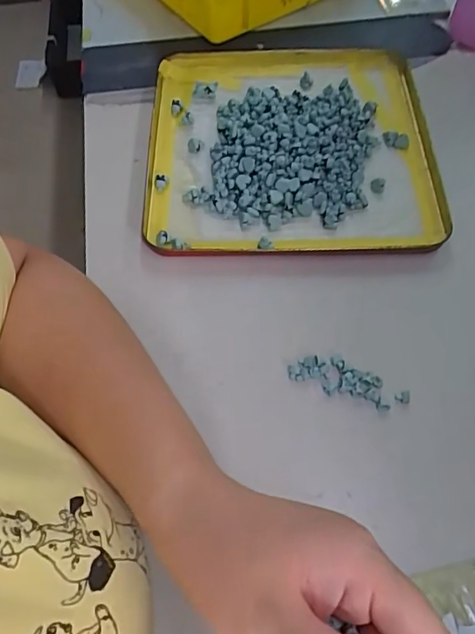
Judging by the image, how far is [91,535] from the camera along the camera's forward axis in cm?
21.3

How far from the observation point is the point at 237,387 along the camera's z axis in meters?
0.34

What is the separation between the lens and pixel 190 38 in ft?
1.74

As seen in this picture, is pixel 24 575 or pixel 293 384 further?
pixel 293 384

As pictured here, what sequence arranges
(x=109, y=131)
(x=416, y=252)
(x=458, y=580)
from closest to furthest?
(x=458, y=580), (x=416, y=252), (x=109, y=131)

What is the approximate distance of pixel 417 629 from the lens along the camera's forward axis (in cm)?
16.6

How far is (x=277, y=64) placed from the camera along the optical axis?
0.50 meters

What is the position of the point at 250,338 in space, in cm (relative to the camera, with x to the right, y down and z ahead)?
(0.9, 1.5, 35.7)

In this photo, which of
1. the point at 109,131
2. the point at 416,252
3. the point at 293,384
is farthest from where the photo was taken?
the point at 109,131

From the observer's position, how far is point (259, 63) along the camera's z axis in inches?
19.88

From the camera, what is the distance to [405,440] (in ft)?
1.06

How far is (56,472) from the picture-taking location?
223 mm

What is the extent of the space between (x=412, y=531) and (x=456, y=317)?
15.3cm

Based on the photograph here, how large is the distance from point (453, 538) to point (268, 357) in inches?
6.12

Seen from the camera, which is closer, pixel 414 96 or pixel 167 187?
pixel 167 187

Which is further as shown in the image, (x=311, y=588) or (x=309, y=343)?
(x=309, y=343)

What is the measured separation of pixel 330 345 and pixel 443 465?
103 millimetres

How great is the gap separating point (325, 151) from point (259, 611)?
35.4cm

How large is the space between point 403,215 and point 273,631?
322 millimetres

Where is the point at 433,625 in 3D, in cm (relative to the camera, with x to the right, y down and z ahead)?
(6.6, 10.3, 16.9)

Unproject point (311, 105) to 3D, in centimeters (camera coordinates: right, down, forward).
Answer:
(6.7, -19.1, 45.5)

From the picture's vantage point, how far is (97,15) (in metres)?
0.61

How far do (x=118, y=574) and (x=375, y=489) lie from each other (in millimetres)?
165
